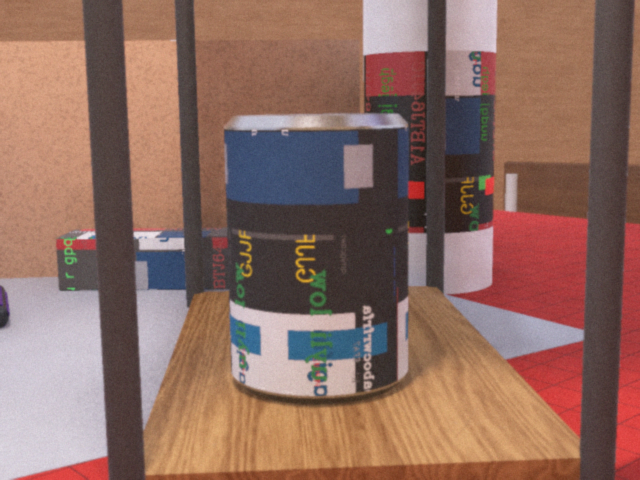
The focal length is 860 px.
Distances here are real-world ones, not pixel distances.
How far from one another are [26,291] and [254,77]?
221mm

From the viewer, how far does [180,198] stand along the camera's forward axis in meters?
0.636

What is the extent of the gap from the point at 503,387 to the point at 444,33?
249 millimetres

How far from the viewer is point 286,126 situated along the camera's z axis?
1.023 ft

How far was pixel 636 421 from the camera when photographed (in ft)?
1.095

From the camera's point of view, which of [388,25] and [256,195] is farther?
[388,25]

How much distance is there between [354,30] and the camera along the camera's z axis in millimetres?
3404

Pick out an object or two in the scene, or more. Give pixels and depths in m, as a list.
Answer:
- can (318, 254): 0.317 m

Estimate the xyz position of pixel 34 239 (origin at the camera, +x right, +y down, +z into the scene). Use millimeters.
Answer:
(-209, 0, 629)

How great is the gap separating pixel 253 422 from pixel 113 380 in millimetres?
71

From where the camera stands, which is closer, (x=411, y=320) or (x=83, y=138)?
(x=411, y=320)

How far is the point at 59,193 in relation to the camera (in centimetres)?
62.6

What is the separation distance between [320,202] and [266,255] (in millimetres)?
29

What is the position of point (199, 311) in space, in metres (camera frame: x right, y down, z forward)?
(-0.068, 0.040, 0.484)

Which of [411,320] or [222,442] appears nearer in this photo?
[222,442]

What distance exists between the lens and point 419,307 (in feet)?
1.593

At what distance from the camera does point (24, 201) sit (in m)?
0.624

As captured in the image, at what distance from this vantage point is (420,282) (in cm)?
55.8
